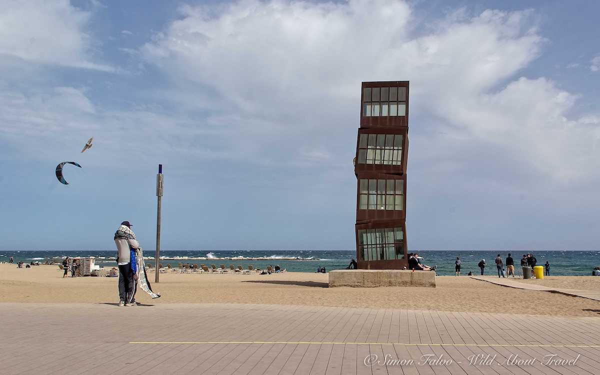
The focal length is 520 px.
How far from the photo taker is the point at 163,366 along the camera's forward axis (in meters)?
6.30

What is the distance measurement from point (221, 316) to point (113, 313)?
2.50m

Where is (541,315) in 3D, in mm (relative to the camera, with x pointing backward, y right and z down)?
(-12078, 5630, 2981)

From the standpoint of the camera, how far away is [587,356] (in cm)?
699

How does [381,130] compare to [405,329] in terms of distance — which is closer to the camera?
[405,329]

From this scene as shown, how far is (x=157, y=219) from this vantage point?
75.9 ft

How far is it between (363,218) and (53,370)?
19.3 metres

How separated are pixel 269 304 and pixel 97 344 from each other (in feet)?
21.3

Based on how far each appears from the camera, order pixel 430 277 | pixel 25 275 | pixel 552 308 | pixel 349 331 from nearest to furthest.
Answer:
pixel 349 331 < pixel 552 308 < pixel 430 277 < pixel 25 275

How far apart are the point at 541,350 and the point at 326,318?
4.40 meters

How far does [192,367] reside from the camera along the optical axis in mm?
6277

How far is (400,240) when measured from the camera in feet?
78.1

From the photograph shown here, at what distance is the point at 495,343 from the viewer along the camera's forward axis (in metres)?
7.98

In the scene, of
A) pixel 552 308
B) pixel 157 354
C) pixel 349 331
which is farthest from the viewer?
pixel 552 308

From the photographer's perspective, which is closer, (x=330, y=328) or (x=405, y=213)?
(x=330, y=328)

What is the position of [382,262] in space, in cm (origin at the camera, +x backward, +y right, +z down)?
(-2398, 383, 349)

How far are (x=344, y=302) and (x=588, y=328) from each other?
7.01 m

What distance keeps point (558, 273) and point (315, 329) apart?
5620cm

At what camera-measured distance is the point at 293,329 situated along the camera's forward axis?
914 centimetres

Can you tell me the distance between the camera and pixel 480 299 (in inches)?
664

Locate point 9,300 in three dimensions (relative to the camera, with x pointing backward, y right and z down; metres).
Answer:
(-15.93, -8.95, 3.47)

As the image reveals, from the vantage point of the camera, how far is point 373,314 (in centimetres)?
1145

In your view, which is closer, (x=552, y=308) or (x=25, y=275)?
(x=552, y=308)
